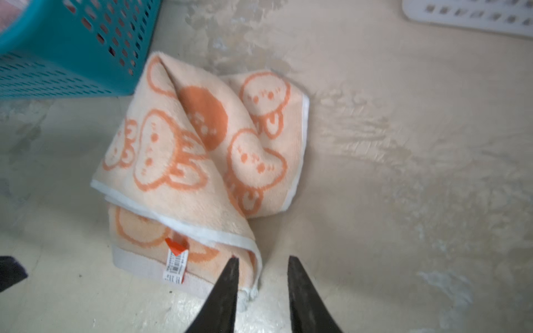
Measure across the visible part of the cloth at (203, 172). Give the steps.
Real size: about 15.6 cm
Edge pixels: (114, 137), (288, 206)
Apparent size = sqrt((288 - 114)^2 + (206 - 137)^2) = 187 px
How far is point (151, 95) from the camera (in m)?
0.130
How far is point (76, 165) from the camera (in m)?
0.219
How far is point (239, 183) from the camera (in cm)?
14.3
